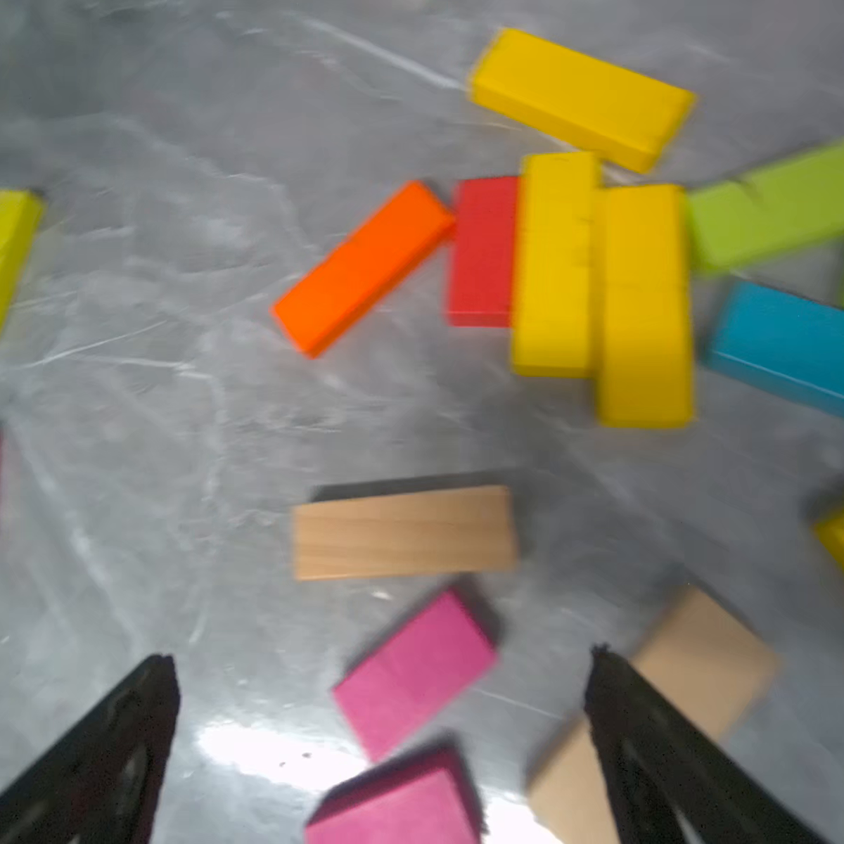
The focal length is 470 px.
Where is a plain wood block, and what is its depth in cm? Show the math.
Position in the image: (404, 530)
Endpoints: (294, 539), (512, 527)
Size in pixels = √((512 − 294)² + (539 − 527)²) = 218 px
Actual size ≈ 8.8 cm
Distance = focal length × actual size / size in pixels = 470 × 8.8 / 218 = 19.0 cm
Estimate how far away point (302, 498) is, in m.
0.218
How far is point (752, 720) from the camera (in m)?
0.158
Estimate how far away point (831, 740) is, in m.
0.152
